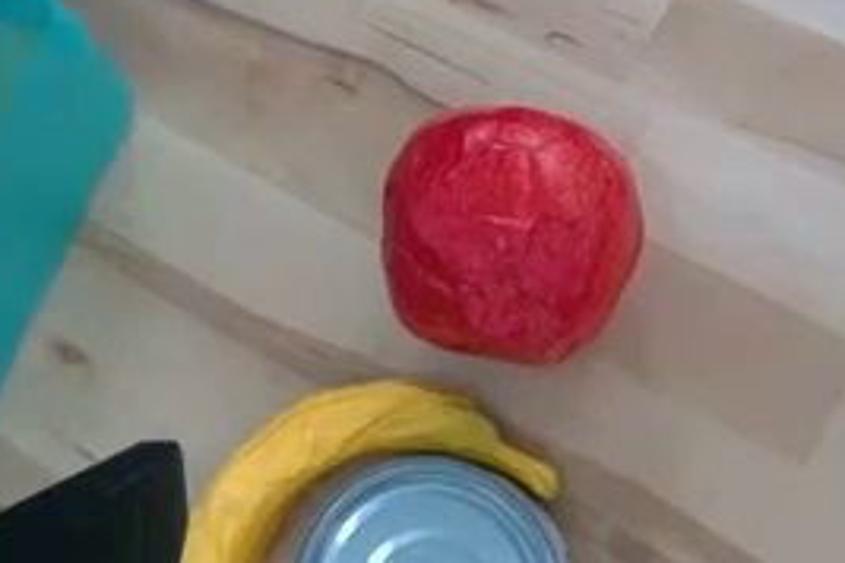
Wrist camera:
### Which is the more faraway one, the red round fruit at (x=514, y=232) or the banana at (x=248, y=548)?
the banana

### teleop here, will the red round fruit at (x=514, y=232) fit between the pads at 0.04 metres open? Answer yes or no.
no

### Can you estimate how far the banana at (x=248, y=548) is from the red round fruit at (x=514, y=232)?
0.135 metres

